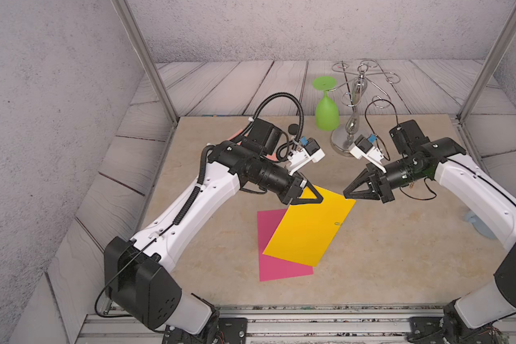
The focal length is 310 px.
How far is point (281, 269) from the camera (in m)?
0.849
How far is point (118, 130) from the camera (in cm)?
90.3
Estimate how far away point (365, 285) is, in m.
0.826
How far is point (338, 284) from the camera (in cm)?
82.7
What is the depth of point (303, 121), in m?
0.646
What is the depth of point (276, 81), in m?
1.146
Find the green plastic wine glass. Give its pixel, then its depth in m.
(327, 119), 1.016 m
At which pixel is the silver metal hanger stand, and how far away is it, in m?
(367, 72), 0.925 m
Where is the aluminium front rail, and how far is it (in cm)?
(326, 335), 75.8 cm
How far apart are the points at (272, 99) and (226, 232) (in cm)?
49.9
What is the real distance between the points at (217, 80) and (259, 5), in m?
0.333
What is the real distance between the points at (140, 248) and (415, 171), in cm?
50.3
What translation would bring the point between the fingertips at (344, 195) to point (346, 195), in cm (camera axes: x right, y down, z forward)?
0.4, -0.2, -0.6
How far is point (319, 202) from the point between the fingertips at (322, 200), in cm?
1.0
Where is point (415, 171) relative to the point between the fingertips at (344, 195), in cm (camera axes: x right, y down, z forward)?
13.3, -6.5, -8.7
